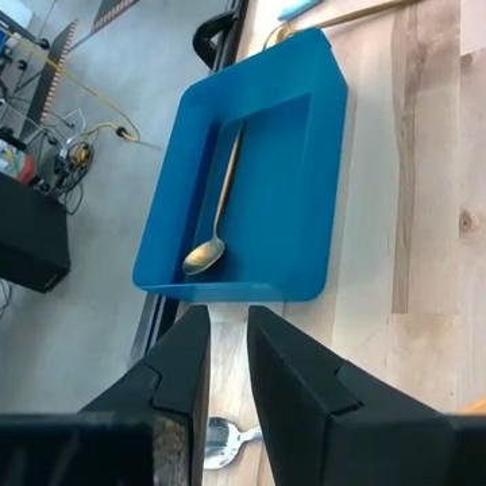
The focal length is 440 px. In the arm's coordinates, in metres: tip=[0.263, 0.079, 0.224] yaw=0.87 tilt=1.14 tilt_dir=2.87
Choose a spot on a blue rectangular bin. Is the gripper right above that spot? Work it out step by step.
Blue rectangular bin: at (246, 177)
Where the gripper would land: (476, 455)
Error right in the picture ~ -0.128 m
Error up in the picture ~ 0.298 m
Picture right, in the arm's axes = (cos(yaw), sin(yaw)) = (cos(0.87), sin(0.87)) = (0.645, 0.764)
Picture up, in the arm's axes = (-sin(yaw), cos(yaw)) = (-0.764, 0.645)
Move = error right * picture right + error up * picture up = -0.128 * (0.645, 0.764) + 0.298 * (-0.764, 0.645) = (-0.310, 0.094) m
Goal = tip + move = (0.263, 0.079) + (-0.310, 0.094) = (-0.047, 0.173) m
Length of the move = sqrt((-0.310)**2 + 0.094**2) = 0.324 m
Lined up (within 0.02 m)? 0.324 >= 0.02, so no
